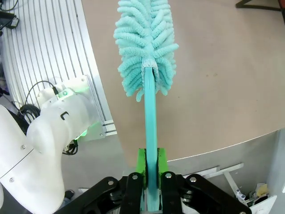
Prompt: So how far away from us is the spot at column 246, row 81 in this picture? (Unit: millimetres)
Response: 350 millimetres, roughly.

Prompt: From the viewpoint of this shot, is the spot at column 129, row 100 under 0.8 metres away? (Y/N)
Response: Y

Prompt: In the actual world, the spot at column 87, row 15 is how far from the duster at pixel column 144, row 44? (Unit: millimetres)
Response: It comes to 324 millimetres.

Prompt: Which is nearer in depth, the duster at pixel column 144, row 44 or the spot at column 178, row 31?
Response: The duster at pixel column 144, row 44, by the look of it.

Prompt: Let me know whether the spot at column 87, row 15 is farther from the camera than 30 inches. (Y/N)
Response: N

